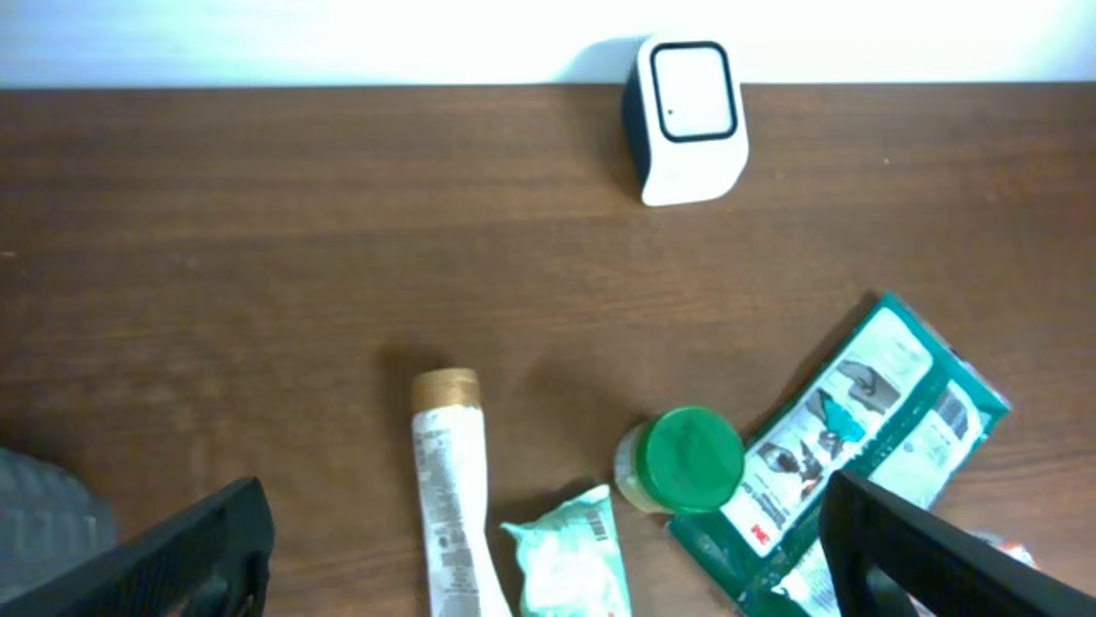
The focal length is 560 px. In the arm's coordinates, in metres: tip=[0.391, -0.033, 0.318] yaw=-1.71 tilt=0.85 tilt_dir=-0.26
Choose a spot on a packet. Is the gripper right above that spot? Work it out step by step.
Packet: at (569, 549)
Going straight down, the gripper lands at: (485, 526)
Offset right in the picture ≈ 0.055 m
Offset up in the picture ≈ -0.013 m
Picture right, in the arm's axes = (cos(yaw), sin(yaw)) = (cos(-1.71), sin(-1.71)) = (-0.139, -0.990)
Picture up, in the arm's axes = (-sin(yaw), cos(yaw)) = (0.990, -0.139)
Move = offset right × picture right + offset up × picture up = 0.055 × (-0.139, -0.990) + (-0.013) × (0.990, -0.139) = (-0.021, -0.053) m
Target = tip + move = (0.391, -0.033) + (-0.021, -0.053) = (0.370, -0.086) m
Distance to move = √((-0.021)² + (-0.053)²) = 0.057 m
Lined up (within 0.02 m)? 0.057 ≥ 0.02, so no
